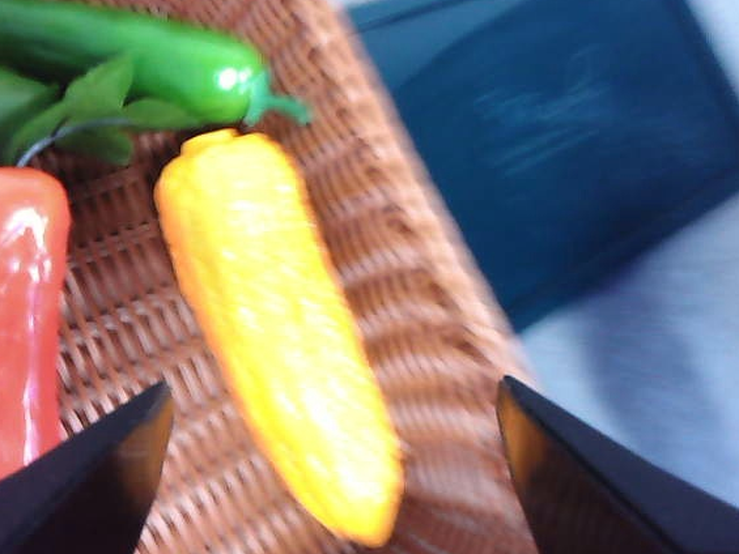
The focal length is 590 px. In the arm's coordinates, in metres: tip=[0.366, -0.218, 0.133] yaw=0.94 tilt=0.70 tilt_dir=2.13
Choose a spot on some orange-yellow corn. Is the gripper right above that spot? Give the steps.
Orange-yellow corn: pixel (281, 345)
Where the gripper would land: (283, 404)
Error right in the image ≈ -0.002 m
Error up in the image ≈ 0.017 m
Image right, in the arm's axes = (cos(yaw), sin(yaw)) = (cos(0.94), sin(0.94)) = (0.590, 0.808)
Image up, in the arm's axes = (-sin(yaw), cos(yaw)) = (-0.808, 0.590)
Move = error right · image right + error up · image up = -0.002 · (0.590, 0.808) + 0.017 · (-0.808, 0.590) = (-0.015, 0.008) m
New position = tip + move = (0.366, -0.218) + (-0.015, 0.008) = (0.351, -0.210) m
Distance to move = √((-0.015)² + 0.008²) = 0.017 m
Lined up (within 0.02 m)? 0.017 < 0.02, so yes
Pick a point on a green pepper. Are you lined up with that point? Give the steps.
Green pepper: pixel (106, 48)
Where the gripper would land: (283, 404)
Error right in the image ≈ -0.060 m
Error up in the image ≈ 0.111 m
Image right, in the arm's axes = (cos(yaw), sin(yaw)) = (cos(0.94), sin(0.94)) = (0.590, 0.808)
Image up, in the arm's axes = (-sin(yaw), cos(yaw)) = (-0.808, 0.590)
Move = error right · image right + error up · image up = -0.060 · (0.590, 0.808) + 0.111 · (-0.808, 0.590) = (-0.125, 0.017) m
New position = tip + move = (0.366, -0.218) + (-0.125, 0.017) = (0.241, -0.201) m
Distance to move = √((-0.125)² + 0.017²) = 0.126 m
Lined up (within 0.02 m)? 0.126 ≥ 0.02, so no
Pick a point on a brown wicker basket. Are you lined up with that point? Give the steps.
Brown wicker basket: pixel (419, 293)
Where the gripper would land: (283, 404)
Error right in the image ≈ 0.045 m
Error up in the image ≈ 0.035 m
Image right, in the arm's axes = (cos(yaw), sin(yaw)) = (cos(0.94), sin(0.94)) = (0.590, 0.808)
Image up, in the arm's axes = (-sin(yaw), cos(yaw)) = (-0.808, 0.590)
Move = error right · image right + error up · image up = 0.045 · (0.590, 0.808) + 0.035 · (-0.808, 0.590) = (-0.002, 0.057) m
New position = tip + move = (0.366, -0.218) + (-0.002, 0.057) = (0.364, -0.161) m
Distance to move = √((-0.002)² + 0.057²) = 0.057 m
Lined up (within 0.02 m)? 0.057 ≥ 0.02, so no
